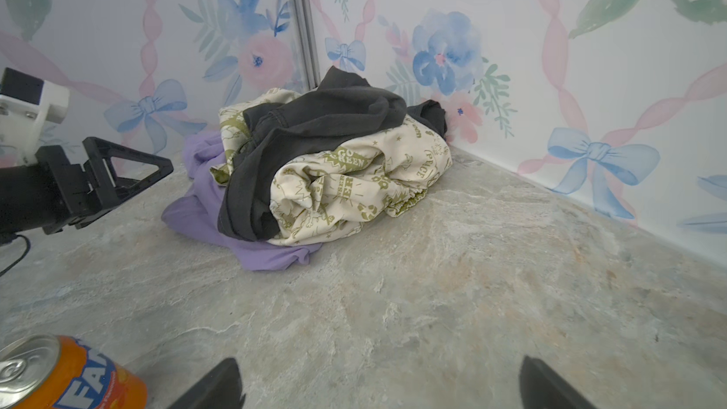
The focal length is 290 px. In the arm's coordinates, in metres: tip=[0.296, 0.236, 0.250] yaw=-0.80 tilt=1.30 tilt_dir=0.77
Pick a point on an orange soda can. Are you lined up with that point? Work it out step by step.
Orange soda can: at (64, 400)
Going straight down, the gripper lands: below the image
Gap right in the image ≈ -0.232 m
Gap up in the image ≈ 0.034 m
Image right, in the arm's axes = (cos(yaw), sin(yaw)) = (cos(-0.80), sin(-0.80)) = (0.697, -0.717)
Image up, in the arm's axes = (-sin(yaw), cos(yaw)) = (0.717, 0.697)
Move = gap right × image right + gap up × image up = -0.232 × (0.697, -0.717) + 0.034 × (0.717, 0.697) = (-0.137, 0.190) m
Target = tip + move = (0.296, 0.236) + (-0.137, 0.190) = (0.159, 0.426) m
Length of the move = √((-0.137)² + 0.190²) = 0.234 m
Lined up (within 0.02 m)? 0.234 ≥ 0.02, so no
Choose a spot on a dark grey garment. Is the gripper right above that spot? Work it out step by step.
Dark grey garment: at (347, 111)
Going straight down, the gripper lands: below the image
Gap right in the image ≈ -0.047 m
Gap up in the image ≈ 0.362 m
Image right, in the arm's axes = (cos(yaw), sin(yaw)) = (cos(-0.80), sin(-0.80)) = (0.697, -0.717)
Image up, in the arm's axes = (-sin(yaw), cos(yaw)) = (0.717, 0.697)
Move = gap right × image right + gap up × image up = -0.047 × (0.697, -0.717) + 0.362 × (0.717, 0.697) = (0.227, 0.286) m
Target = tip + move = (0.296, 0.236) + (0.227, 0.286) = (0.523, 0.522) m
Length of the move = √(0.227² + 0.286²) = 0.365 m
Lined up (within 0.02 m)? 0.365 ≥ 0.02, so no
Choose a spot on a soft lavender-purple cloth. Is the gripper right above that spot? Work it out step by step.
Soft lavender-purple cloth: at (189, 214)
Going straight down, the gripper lands: below the image
Gap right in the image ≈ -0.280 m
Gap up in the image ≈ 0.279 m
Image right, in the arm's axes = (cos(yaw), sin(yaw)) = (cos(-0.80), sin(-0.80)) = (0.697, -0.717)
Image up, in the arm's axes = (-sin(yaw), cos(yaw)) = (0.717, 0.697)
Move = gap right × image right + gap up × image up = -0.280 × (0.697, -0.717) + 0.279 × (0.717, 0.697) = (0.005, 0.395) m
Target = tip + move = (0.296, 0.236) + (0.005, 0.395) = (0.301, 0.631) m
Length of the move = √(0.005² + 0.395²) = 0.395 m
Lined up (within 0.02 m)? 0.395 ≥ 0.02, so no
